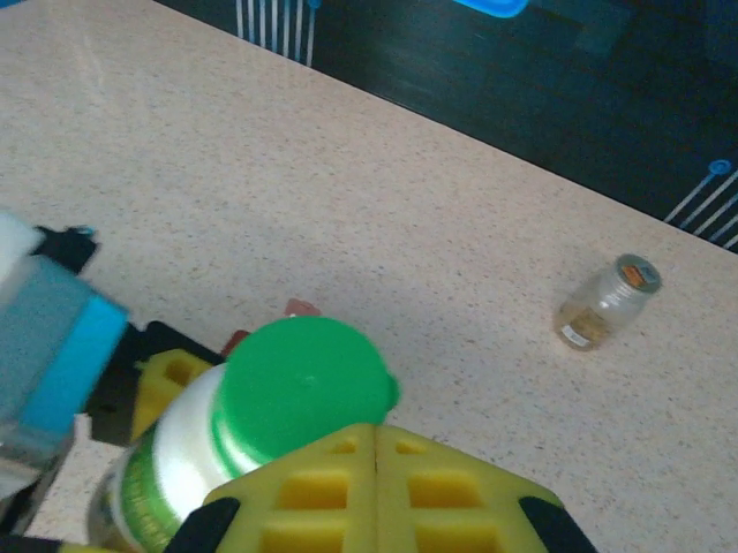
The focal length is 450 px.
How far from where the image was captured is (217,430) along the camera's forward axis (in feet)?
0.33

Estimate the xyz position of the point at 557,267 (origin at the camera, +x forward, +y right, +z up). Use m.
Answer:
(0.475, 0.197, 0.014)

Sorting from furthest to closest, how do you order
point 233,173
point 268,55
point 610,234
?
point 268,55 > point 610,234 > point 233,173

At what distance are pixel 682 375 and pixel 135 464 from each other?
18.46 inches

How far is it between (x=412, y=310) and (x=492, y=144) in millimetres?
283

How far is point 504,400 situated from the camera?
380mm

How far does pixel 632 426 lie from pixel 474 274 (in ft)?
0.63

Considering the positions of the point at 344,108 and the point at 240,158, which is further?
the point at 344,108

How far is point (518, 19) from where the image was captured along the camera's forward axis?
0.46 m

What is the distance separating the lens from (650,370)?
420mm

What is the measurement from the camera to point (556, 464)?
35.5cm

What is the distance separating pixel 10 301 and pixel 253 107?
51.5 centimetres

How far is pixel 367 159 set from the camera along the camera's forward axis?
524mm

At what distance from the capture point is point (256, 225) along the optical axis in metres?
0.44

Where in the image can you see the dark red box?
[301,309]

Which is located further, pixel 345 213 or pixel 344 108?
pixel 344 108

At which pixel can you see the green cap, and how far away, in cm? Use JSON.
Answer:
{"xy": [301, 386], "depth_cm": 10.2}

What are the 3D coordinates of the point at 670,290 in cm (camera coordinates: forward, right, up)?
(48.2, 32.3, -1.1)

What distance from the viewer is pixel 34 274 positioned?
3.57 inches
